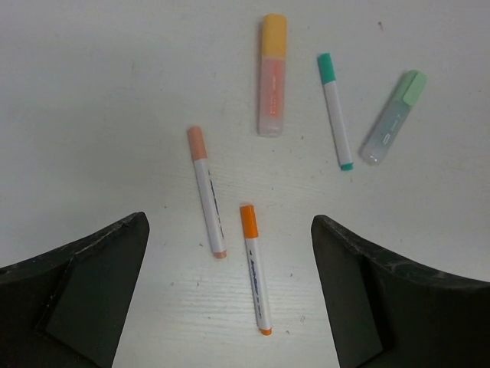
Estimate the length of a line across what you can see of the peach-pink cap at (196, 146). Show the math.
True span ~ 3.0 cm
Endpoints: (193, 127), (199, 158)
Span in the image = sqrt((199 - 193)**2 + (158 - 127)**2) = 32 px
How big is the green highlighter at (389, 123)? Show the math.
True span ~ 11.6 cm
Endpoints: (368, 163), (419, 71)
Span in the image = sqrt((419 - 368)**2 + (163 - 71)**2) = 105 px
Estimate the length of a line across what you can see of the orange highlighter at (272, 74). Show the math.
True span ~ 2.2 cm
Endpoints: (261, 74), (284, 75)
Span in the image = sqrt((284 - 261)**2 + (75 - 74)**2) = 23 px
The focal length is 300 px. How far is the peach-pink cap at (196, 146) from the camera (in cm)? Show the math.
Depth = focal length * true span / span in the image = 300 * 3.0 / 32 = 28.1 cm
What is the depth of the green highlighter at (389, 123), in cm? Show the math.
Depth = focal length * true span / span in the image = 300 * 11.6 / 105 = 33.1 cm
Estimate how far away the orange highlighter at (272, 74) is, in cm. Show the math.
Depth = focal length * true span / span in the image = 300 * 2.2 / 23 = 28.7 cm
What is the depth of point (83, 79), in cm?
26.3
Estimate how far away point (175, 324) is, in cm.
27.0
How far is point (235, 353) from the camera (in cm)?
28.1
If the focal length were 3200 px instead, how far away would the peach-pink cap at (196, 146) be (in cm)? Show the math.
Depth = focal length * true span / span in the image = 3200 * 3.0 / 32 = 300.0 cm
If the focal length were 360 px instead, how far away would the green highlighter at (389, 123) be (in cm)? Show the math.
Depth = focal length * true span / span in the image = 360 * 11.6 / 105 = 39.8 cm
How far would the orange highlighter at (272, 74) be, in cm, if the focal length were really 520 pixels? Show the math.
Depth = focal length * true span / span in the image = 520 * 2.2 / 23 = 49.7 cm
